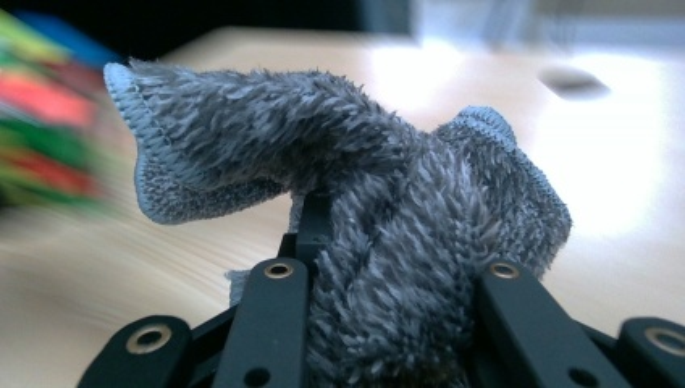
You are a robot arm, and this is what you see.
From the camera, how far is the cloth at pixel (380, 235) in m?
approximately 0.079 metres
From the camera, how far is the point at (529, 196) in m?
approximately 0.093 metres
From the camera, how far is the point at (330, 282) in m?
approximately 0.076 metres
From the camera, how far is the point at (256, 215) in m?
approximately 0.273 metres
